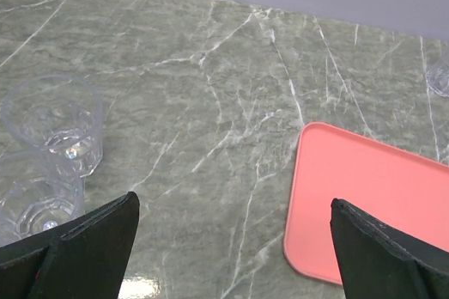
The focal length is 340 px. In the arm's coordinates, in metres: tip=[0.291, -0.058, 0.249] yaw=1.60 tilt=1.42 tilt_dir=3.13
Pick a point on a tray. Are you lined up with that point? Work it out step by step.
Tray: at (428, 198)
Spot straight below the gripper: (181, 294)
Error right in the picture ≈ 0.339 m
Error up in the picture ≈ 0.149 m
Picture right, in the arm's axes = (cos(yaw), sin(yaw)) = (cos(1.60), sin(1.60)) = (-0.029, 1.000)
Picture up, in the arm's axes = (-sin(yaw), cos(yaw)) = (-1.000, -0.029)
Move = error right · picture right + error up · picture up = 0.339 · (-0.029, 1.000) + 0.149 · (-1.000, -0.029) = (-0.159, 0.335) m
New position = tip + move = (0.291, -0.058) + (-0.159, 0.335) = (0.132, 0.277) m
Length of the move = √((-0.159)² + 0.335²) = 0.371 m
Lined up (within 0.02 m)? 0.371 ≥ 0.02, so no
